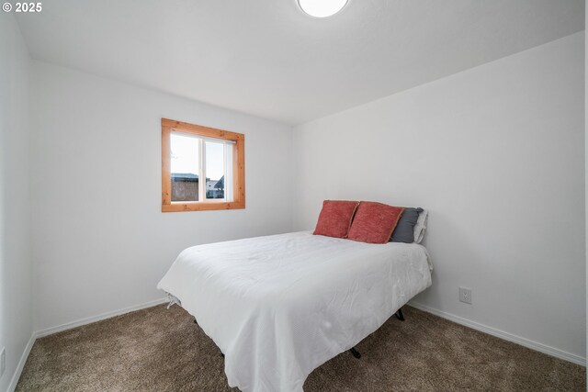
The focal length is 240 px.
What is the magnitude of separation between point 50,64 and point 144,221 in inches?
62.7

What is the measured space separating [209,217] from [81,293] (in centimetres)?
137

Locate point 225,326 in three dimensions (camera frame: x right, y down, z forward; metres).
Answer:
(-0.37, 0.70, 1.28)

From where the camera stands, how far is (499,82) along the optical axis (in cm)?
202

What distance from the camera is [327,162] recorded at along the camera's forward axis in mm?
3459

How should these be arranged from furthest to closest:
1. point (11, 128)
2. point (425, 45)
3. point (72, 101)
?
point (72, 101)
point (425, 45)
point (11, 128)

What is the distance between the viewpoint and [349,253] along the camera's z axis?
1.89 meters

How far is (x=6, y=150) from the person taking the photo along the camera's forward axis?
1.45 metres

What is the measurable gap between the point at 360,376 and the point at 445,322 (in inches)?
47.3

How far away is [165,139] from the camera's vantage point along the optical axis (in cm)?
268

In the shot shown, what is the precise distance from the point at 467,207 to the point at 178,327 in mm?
2849

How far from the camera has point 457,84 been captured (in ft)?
7.38

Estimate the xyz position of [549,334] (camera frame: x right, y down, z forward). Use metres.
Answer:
(1.93, 1.05, 1.80)

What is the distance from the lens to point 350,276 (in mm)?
1546

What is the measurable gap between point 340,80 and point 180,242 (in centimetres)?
251

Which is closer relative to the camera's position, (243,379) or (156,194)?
(243,379)

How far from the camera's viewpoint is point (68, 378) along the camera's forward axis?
5.07 ft

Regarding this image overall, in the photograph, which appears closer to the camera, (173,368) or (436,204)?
(173,368)

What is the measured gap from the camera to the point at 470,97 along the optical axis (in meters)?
2.17

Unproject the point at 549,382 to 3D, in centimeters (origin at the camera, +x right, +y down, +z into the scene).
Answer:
(162, 118, 151)

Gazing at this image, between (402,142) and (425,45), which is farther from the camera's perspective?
(402,142)

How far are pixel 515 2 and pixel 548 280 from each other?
6.37 ft

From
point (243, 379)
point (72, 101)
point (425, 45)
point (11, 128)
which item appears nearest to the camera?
point (243, 379)
